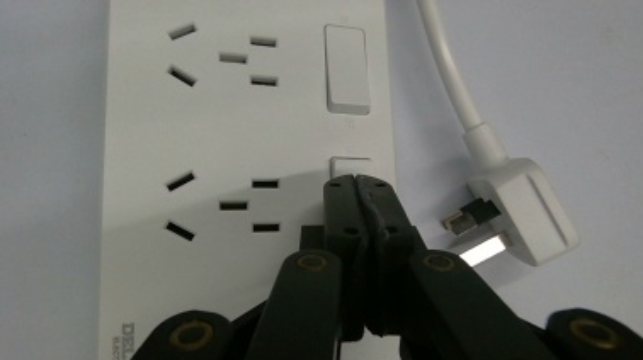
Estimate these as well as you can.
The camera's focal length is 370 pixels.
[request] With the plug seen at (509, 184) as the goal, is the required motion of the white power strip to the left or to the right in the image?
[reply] Right
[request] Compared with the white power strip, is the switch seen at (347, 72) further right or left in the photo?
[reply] Right
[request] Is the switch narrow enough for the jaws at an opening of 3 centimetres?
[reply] Yes
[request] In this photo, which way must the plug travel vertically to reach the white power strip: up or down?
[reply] Up
